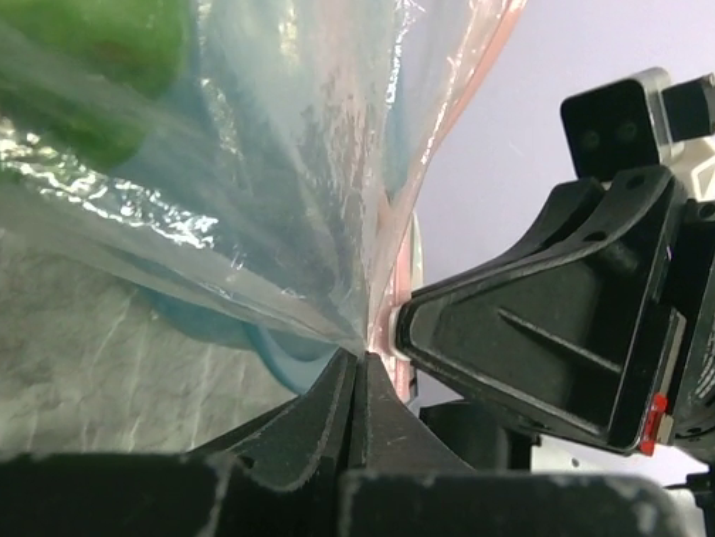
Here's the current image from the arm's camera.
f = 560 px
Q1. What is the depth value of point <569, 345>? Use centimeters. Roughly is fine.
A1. 17 centimeters

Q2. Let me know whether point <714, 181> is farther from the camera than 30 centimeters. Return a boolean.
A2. false

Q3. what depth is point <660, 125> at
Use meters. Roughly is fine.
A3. 0.22 meters

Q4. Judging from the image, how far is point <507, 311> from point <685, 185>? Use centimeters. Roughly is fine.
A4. 9 centimeters

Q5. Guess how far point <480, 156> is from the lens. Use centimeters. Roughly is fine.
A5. 67 centimeters

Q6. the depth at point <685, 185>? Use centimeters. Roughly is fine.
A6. 20 centimeters

